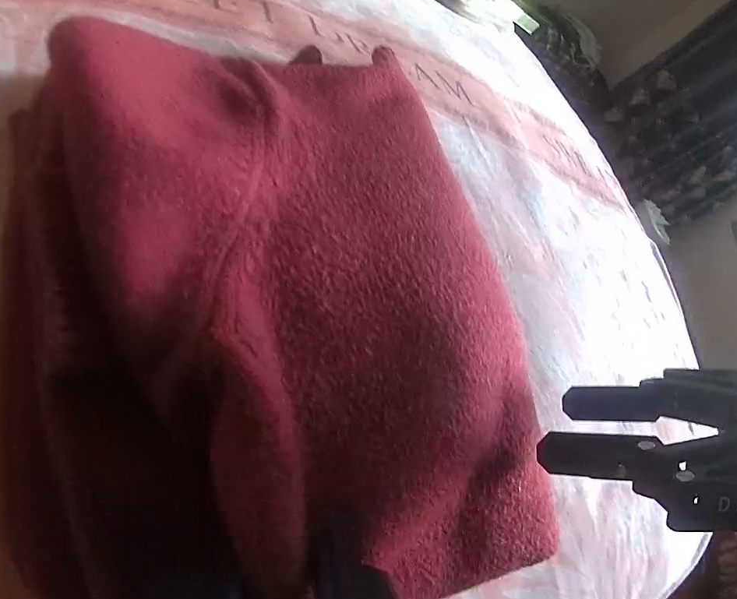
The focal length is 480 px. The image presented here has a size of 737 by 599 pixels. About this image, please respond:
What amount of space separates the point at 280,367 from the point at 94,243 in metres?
0.066

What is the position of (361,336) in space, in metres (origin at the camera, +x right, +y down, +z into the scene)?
(-0.002, 0.012, 0.155)

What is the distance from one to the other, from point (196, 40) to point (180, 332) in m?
0.261

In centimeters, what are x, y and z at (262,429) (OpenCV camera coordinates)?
(-2.6, 3.2, 11.2)

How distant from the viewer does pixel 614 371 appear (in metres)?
0.410

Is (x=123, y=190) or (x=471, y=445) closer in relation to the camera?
(x=123, y=190)

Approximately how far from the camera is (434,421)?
15.5 cm

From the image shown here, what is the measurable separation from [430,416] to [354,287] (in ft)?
0.163

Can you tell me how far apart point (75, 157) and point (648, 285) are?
71.5 cm

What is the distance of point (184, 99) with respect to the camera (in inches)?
6.51

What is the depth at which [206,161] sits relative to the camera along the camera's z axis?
149 mm

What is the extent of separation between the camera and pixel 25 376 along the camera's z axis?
132 millimetres

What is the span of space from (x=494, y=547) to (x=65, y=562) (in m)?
0.157

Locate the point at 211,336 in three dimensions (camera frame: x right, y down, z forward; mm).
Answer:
(-41, 9, 119)

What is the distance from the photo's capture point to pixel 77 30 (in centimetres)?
14.6

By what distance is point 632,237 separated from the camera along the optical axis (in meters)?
0.676

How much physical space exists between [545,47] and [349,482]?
2.178 meters

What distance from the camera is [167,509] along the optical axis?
116 mm

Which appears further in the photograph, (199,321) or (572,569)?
(572,569)

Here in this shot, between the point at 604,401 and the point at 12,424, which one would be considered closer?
the point at 12,424

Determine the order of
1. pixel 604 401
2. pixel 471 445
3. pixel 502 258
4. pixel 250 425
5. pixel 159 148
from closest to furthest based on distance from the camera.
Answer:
pixel 250 425, pixel 159 148, pixel 471 445, pixel 604 401, pixel 502 258

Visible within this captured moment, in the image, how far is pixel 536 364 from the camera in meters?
0.321

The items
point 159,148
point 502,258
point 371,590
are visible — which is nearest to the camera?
point 371,590
